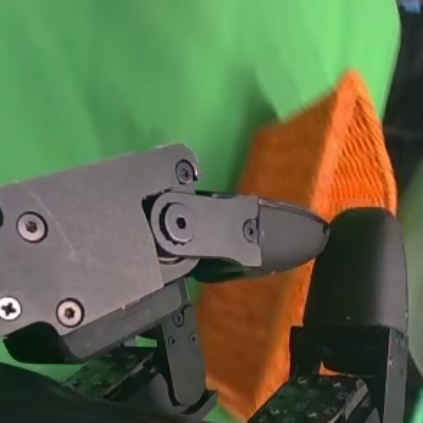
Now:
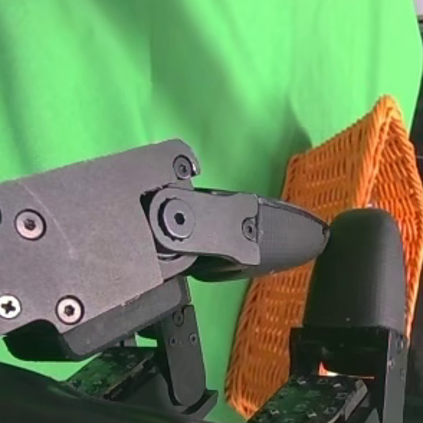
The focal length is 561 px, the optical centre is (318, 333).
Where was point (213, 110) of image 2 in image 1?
[171, 82]
